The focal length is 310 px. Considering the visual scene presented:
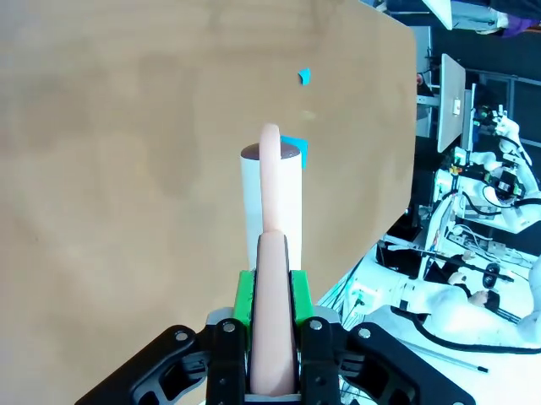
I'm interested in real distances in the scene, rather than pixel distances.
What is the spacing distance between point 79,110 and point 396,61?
723 millimetres

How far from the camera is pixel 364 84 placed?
0.561 meters

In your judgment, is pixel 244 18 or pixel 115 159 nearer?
pixel 115 159

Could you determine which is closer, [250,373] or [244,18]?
[250,373]

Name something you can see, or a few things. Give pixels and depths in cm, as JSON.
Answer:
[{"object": "blue scrap", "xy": [304, 77], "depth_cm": 41.4}, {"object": "roller", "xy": [272, 195], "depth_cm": 15.2}]

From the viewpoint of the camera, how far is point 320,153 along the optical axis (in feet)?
1.604

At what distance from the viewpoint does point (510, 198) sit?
0.738 metres

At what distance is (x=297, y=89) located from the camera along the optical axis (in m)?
0.411

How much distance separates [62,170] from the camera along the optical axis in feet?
0.684

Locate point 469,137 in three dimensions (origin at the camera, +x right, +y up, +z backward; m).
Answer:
(2.598, 0.914, -3.339)

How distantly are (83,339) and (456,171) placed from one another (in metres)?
2.479

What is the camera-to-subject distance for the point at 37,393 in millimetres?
203

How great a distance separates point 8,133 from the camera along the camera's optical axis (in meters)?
0.165

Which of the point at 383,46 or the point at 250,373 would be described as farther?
the point at 383,46

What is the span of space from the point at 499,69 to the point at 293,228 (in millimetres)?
4843

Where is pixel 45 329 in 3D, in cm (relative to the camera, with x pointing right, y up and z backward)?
(-20.7, -11.3, -21.2)

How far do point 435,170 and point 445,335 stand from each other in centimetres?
123.7

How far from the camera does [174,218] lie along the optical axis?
1.006ft
